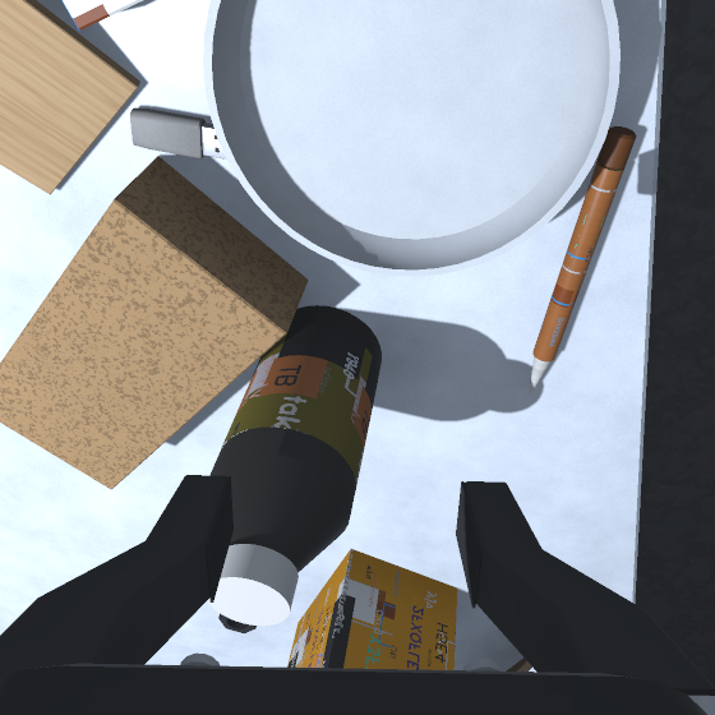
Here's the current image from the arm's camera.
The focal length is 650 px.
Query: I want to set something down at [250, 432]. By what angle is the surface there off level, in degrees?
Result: approx. 90 degrees
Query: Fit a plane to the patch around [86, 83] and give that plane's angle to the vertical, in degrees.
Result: approx. 74 degrees
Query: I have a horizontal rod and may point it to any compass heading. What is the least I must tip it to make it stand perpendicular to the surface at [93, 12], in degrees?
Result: approx. 89 degrees
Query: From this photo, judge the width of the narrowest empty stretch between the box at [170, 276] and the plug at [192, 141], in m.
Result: approx. 0.004 meters
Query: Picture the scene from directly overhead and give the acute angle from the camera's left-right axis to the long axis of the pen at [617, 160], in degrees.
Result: approx. 85 degrees
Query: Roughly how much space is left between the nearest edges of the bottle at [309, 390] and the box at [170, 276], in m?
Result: approx. 0.005 meters
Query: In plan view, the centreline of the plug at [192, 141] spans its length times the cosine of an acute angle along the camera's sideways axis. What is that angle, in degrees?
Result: approx. 7 degrees
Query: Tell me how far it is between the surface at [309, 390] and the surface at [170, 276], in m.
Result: approx. 0.072 meters
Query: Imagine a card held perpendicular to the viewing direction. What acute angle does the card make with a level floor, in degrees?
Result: approx. 40 degrees
